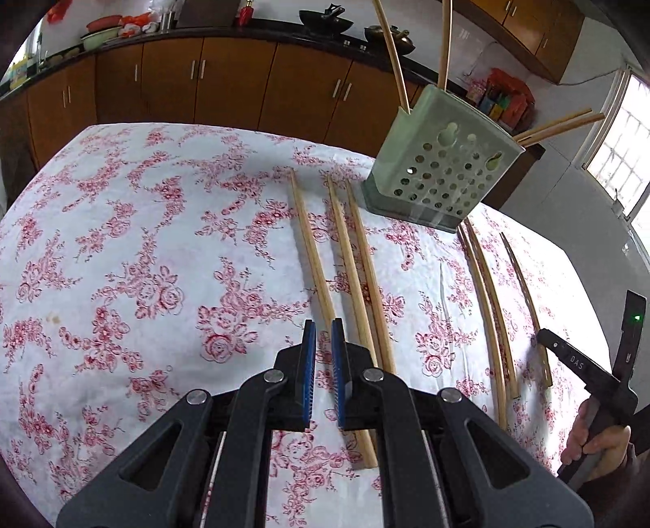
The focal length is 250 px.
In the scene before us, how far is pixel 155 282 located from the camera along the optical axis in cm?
13.6

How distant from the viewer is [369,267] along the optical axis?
7.59 inches

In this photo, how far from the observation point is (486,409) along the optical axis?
0.146m

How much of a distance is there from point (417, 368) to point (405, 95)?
0.235 metres

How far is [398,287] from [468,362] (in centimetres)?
8.9

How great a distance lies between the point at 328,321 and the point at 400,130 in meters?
0.177

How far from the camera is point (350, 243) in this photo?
21.2 centimetres

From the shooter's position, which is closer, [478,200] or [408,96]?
[478,200]

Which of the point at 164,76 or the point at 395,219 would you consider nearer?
the point at 395,219

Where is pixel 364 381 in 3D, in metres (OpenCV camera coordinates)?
(0.013, 0.038, 0.075)

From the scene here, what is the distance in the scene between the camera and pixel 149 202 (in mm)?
172

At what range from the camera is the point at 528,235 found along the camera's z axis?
1.374 feet

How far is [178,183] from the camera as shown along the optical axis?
19.5 cm

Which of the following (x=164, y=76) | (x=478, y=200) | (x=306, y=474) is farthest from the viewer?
(x=164, y=76)

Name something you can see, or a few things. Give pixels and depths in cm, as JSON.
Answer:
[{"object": "holder", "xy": [443, 171], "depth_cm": 21.0}, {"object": "tablecloth", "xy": [142, 244], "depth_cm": 14.8}]

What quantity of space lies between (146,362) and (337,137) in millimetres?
1395

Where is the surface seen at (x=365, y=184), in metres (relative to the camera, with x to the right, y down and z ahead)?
(0.047, -0.090, 0.271)

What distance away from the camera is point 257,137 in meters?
0.274
